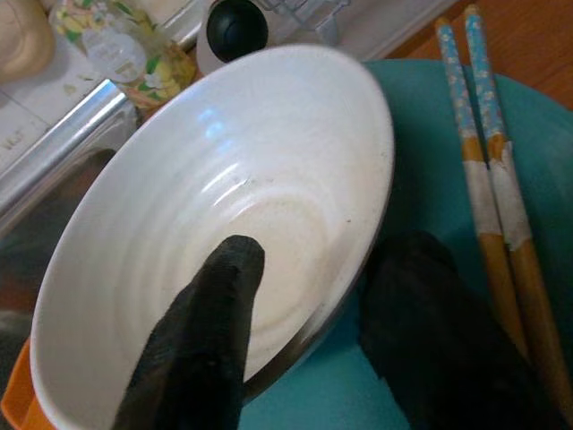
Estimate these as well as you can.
By my estimate, the surface at (119, 312) is 170mm from the camera.
The range from the camera to the surface at (432, 146) is 136mm.
Of the surface at (72, 270) and the surface at (158, 327), the one nearer the lens is the surface at (158, 327).
Along the camera's viewing axis, the surface at (469, 222) is 116mm out.
In this image, the depth of the surface at (183, 145) is roughly 196mm.
In this image, the depth of the surface at (166, 216) is roughly 200mm.
